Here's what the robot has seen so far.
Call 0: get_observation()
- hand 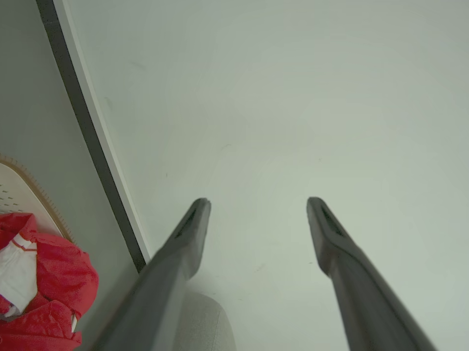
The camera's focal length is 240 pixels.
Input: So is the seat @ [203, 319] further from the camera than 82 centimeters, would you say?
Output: nope
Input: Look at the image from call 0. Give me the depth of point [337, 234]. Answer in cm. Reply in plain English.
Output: The camera is separated from point [337, 234] by 7.9 centimeters.
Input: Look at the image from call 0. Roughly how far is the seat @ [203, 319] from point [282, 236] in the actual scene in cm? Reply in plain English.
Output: Going straight from the seat @ [203, 319] to point [282, 236] covers 32.3 centimeters.
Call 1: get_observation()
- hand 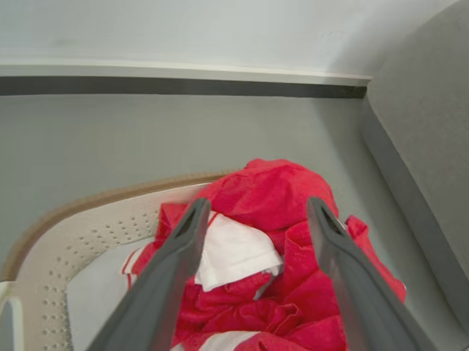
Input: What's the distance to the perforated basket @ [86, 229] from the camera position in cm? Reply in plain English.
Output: The z-distance from the camera to the perforated basket @ [86, 229] is 24.5 centimeters.
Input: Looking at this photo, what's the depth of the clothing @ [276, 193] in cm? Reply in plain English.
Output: The camera sees the clothing @ [276, 193] at a depth of 26.5 centimeters.
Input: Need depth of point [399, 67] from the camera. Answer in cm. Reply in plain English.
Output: From the viewpoint of this photo, point [399, 67] is 40.6 centimeters away.
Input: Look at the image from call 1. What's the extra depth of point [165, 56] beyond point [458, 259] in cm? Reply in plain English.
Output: Depth-wise, point [165, 56] exceeds point [458, 259] by 11.9 centimeters.
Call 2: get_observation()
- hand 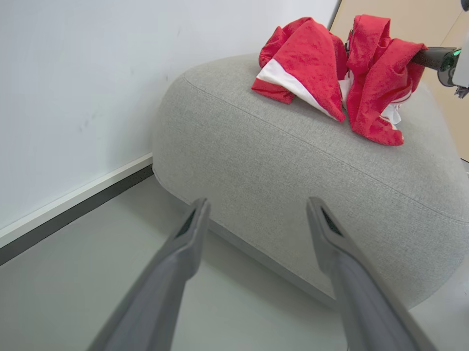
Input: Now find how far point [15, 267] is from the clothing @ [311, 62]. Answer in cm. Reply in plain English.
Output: distance from the clothing @ [311, 62] to point [15, 267] is roughly 60.8 centimeters
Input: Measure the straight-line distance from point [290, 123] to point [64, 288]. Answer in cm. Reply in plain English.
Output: A string stretched from point [290, 123] to point [64, 288] would measure 47.5 centimeters.
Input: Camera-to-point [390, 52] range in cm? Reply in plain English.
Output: Point [390, 52] has a depth from the camera of 30.9 centimeters.
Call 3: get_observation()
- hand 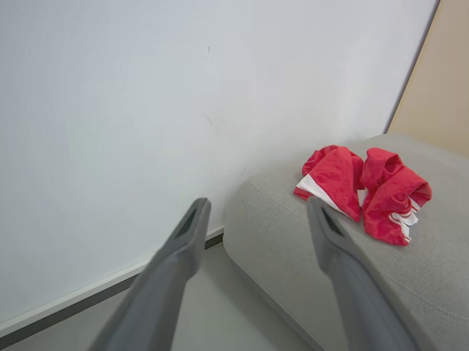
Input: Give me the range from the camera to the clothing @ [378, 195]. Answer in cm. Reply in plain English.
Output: The depth of the clothing @ [378, 195] is 41.5 centimeters.
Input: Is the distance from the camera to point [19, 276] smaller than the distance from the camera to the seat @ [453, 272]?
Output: nope
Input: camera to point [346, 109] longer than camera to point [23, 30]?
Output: yep
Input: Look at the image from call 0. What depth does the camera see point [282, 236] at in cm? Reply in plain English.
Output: The range from the camera to point [282, 236] is 71.8 centimeters.
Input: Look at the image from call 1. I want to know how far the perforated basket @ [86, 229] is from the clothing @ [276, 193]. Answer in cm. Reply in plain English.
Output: From the perforated basket @ [86, 229] to the clothing @ [276, 193] it is 20.0 centimeters.
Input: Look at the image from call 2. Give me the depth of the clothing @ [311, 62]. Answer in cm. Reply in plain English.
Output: Relative to the camera, the clothing @ [311, 62] sits at a depth of 34.9 centimeters.
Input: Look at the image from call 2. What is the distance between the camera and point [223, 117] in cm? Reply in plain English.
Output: The z-distance from the camera to point [223, 117] is 37.6 centimeters.
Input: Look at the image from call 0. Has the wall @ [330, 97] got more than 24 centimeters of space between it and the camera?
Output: yep
